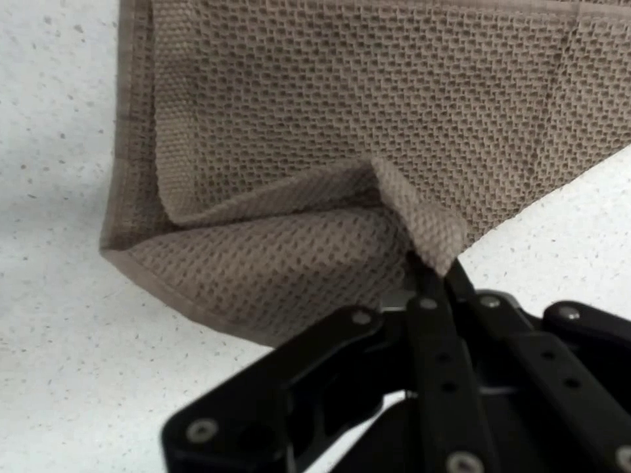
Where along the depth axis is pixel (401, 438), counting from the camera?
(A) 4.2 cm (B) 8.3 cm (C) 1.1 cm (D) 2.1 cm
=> B
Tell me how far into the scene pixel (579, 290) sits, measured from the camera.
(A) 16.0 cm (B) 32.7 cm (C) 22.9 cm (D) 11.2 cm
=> B
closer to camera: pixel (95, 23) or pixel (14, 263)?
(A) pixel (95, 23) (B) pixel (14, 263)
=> A
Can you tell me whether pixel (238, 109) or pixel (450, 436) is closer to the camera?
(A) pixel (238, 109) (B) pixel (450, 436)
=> B
